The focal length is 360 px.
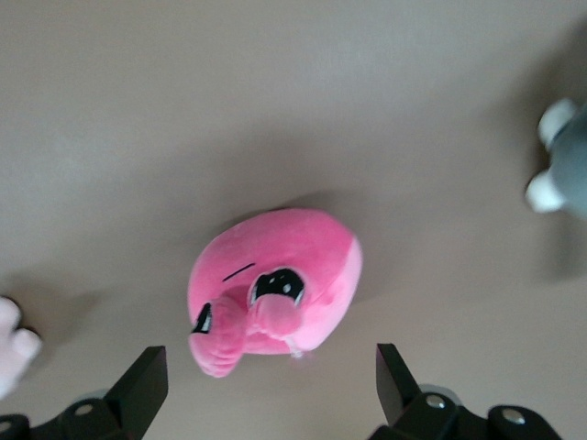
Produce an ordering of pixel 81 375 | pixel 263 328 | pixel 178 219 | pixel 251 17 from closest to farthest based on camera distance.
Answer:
pixel 263 328, pixel 251 17, pixel 178 219, pixel 81 375

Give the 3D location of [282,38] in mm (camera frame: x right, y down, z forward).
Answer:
(-14, -189, 363)

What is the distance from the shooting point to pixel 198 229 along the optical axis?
1.437ft

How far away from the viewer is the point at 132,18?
36.5cm

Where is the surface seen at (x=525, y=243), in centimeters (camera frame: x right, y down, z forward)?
(27.4, 2.6, 42.1)

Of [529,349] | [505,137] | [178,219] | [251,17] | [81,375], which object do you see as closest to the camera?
[251,17]

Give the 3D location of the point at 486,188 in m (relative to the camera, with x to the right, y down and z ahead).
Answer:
(0.218, -0.038, 0.402)

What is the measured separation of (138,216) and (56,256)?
0.132 m

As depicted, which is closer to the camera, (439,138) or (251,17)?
(251,17)

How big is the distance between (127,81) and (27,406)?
52.9 centimetres

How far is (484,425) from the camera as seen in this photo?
0.326 feet

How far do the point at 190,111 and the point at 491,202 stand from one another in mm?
357

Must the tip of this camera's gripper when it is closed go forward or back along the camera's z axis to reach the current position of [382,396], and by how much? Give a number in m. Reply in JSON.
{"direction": "back", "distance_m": 0.024}

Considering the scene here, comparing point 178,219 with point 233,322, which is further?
point 178,219

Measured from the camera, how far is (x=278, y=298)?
260 mm

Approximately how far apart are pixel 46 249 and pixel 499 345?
0.611 m

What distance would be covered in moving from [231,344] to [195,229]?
0.201m

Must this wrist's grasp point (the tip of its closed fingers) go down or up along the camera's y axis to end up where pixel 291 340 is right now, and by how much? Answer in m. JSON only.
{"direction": "down", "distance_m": 0.042}

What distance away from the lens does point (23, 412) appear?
0.557 m

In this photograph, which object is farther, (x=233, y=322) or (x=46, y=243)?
(x=46, y=243)

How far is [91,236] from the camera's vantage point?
0.449m

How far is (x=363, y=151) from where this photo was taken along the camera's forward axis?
1.302 feet

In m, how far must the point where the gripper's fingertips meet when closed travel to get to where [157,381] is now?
0.050

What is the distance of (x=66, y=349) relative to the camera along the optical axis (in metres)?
0.511

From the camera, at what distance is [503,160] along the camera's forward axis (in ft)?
1.283

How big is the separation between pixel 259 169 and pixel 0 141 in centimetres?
30.8

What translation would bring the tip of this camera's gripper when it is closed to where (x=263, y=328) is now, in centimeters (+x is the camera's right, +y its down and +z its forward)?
(-1.3, 2.0, 10.1)
